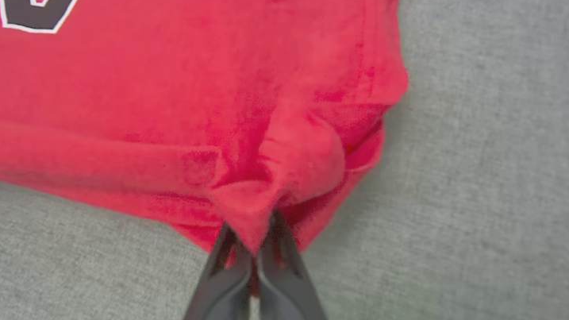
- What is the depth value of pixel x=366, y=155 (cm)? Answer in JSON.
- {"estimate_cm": 14.0}
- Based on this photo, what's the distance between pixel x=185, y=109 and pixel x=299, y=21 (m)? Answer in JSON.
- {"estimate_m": 0.059}
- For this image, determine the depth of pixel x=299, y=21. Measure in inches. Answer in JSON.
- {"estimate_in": 6.5}
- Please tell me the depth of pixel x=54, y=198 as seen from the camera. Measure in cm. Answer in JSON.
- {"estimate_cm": 14.7}
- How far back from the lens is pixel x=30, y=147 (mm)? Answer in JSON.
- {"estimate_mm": 138}
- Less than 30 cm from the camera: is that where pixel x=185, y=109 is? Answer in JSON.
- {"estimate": true}
